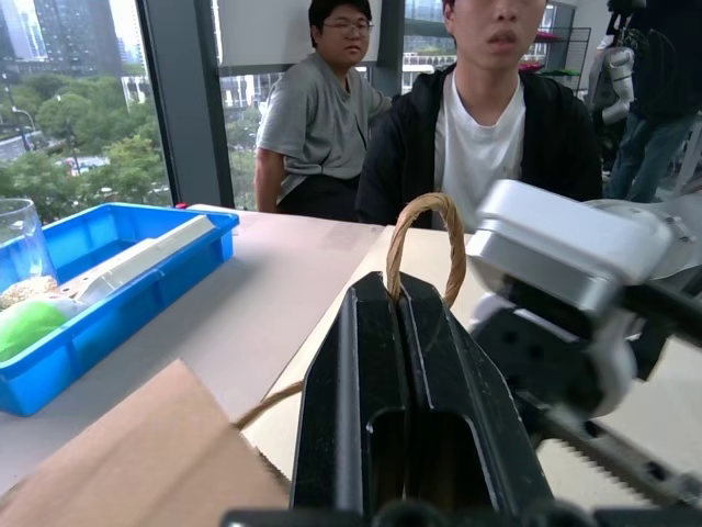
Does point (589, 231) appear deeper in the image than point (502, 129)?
no
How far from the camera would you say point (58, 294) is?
15.7 inches
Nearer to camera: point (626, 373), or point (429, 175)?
point (626, 373)
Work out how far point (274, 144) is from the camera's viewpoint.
49.3 inches
